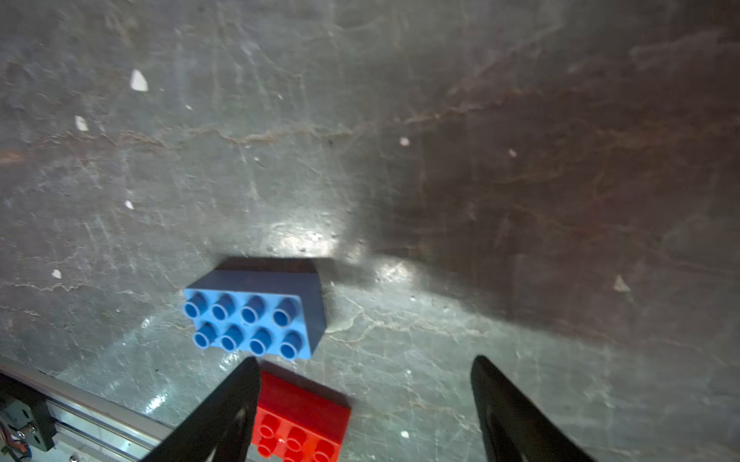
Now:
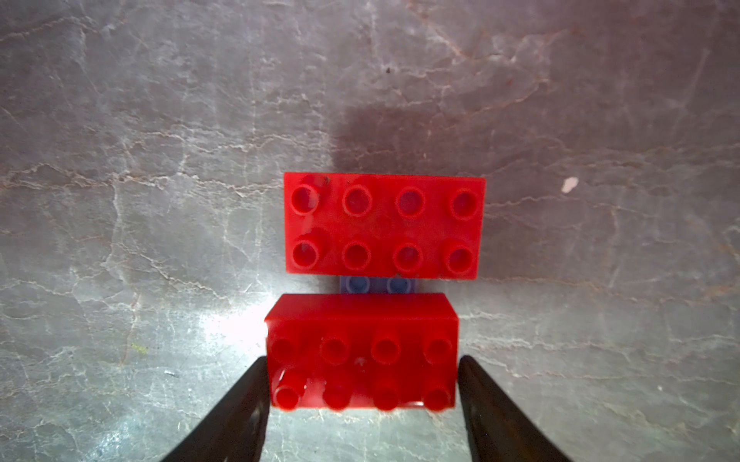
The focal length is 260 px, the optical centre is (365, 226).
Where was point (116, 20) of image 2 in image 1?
out of view
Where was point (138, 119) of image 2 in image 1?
out of view
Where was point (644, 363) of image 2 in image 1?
out of view
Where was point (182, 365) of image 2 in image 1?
out of view
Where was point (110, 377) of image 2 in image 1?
out of view
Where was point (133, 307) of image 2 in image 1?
out of view
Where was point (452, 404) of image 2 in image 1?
moved
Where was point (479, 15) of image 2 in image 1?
out of view
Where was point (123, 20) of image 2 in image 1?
out of view
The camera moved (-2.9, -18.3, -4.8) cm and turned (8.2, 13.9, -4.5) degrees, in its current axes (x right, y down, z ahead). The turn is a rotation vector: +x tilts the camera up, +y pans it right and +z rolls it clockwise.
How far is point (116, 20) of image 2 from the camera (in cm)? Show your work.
Same point in image 1: out of view, so can't triangulate
Depth ≈ 11.1 cm
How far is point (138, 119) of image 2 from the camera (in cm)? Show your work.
Same point in image 1: out of view, so can't triangulate
Depth ≈ 11.8 cm
